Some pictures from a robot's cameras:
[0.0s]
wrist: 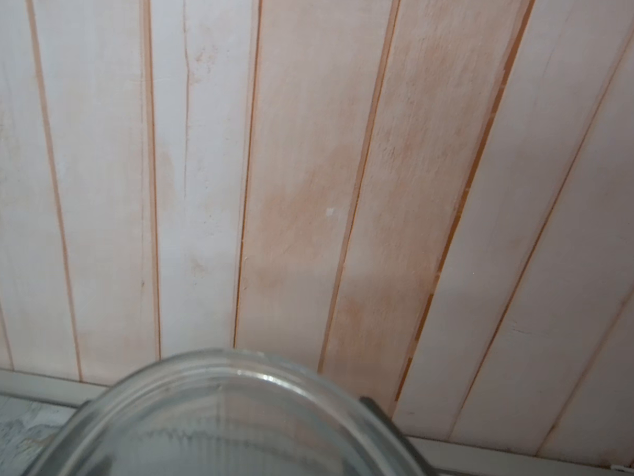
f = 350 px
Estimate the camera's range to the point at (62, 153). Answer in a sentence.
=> Along the camera's viewing axis, the point at (62, 153) is 207 mm out.
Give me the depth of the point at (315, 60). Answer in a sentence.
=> Measured from the camera, the point at (315, 60) is 206 mm away.
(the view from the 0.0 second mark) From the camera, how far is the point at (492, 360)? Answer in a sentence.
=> Measured from the camera, the point at (492, 360) is 311 mm away.
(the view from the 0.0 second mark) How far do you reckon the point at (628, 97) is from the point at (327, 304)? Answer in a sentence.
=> A string stretched from the point at (628, 97) to the point at (327, 304) would measure 199 mm.
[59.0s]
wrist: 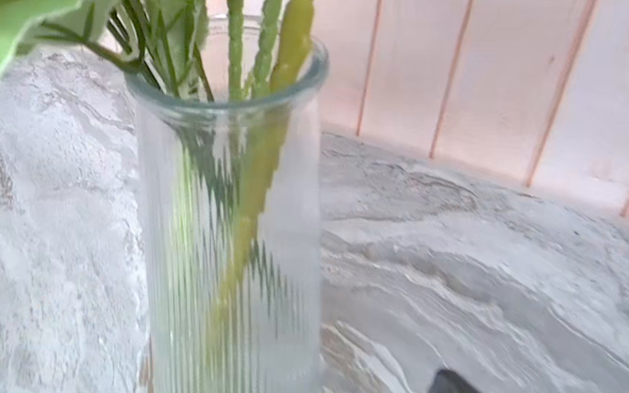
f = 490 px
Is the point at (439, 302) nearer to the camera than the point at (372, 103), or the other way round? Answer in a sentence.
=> Looking at the point at (372, 103) and the point at (439, 302), the camera sits closer to the point at (439, 302).
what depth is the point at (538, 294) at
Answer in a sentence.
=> Seen from the camera, the point at (538, 294) lies at a depth of 375 mm.
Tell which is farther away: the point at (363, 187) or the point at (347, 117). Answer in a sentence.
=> For the point at (363, 187) versus the point at (347, 117), the deeper object is the point at (347, 117).
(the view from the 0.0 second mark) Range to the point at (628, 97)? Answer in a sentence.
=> The point at (628, 97) sits 236 mm from the camera.
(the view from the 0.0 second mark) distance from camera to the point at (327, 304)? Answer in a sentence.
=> Seen from the camera, the point at (327, 304) lies at a depth of 278 mm.
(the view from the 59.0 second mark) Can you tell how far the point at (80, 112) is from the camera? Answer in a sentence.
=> The point at (80, 112) lies at roughly 475 mm from the camera.
